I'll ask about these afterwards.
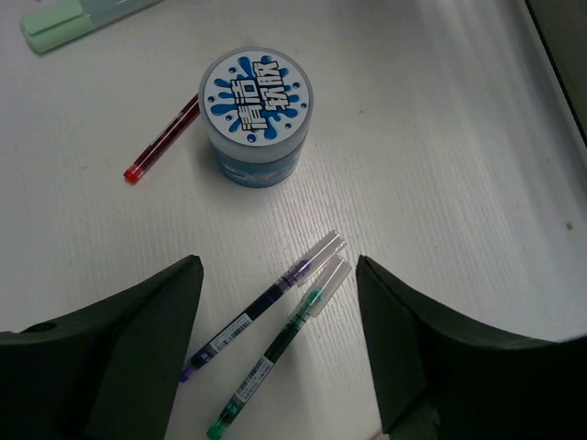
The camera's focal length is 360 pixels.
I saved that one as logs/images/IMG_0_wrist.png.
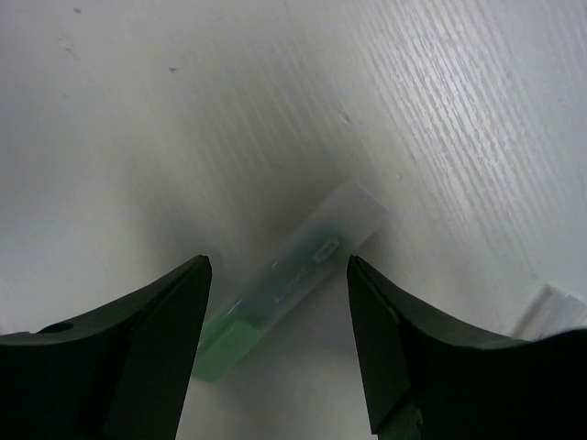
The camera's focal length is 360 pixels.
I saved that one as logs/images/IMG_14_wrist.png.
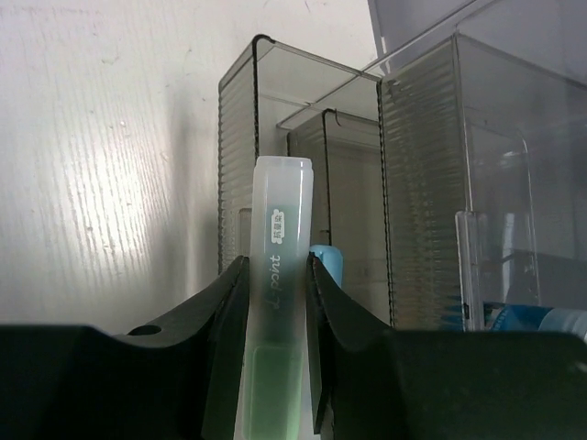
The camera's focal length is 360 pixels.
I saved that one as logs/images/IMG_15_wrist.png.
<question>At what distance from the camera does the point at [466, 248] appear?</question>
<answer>Approximately 0.154 m</answer>
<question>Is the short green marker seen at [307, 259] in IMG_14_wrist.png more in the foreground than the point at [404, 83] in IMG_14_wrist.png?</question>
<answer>No</answer>
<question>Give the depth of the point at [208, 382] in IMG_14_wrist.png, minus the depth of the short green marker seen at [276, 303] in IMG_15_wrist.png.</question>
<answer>0.048 m</answer>
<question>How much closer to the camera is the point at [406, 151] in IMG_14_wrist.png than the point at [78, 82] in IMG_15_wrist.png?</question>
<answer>0.085 m</answer>
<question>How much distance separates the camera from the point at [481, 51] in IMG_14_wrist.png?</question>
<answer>Approximately 0.125 m</answer>
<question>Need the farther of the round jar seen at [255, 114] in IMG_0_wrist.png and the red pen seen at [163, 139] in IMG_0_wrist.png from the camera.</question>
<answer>The red pen</answer>
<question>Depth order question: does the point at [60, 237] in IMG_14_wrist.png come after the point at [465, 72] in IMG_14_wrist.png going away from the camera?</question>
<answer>Yes</answer>
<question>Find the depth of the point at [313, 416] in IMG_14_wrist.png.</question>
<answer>Approximately 0.177 m</answer>
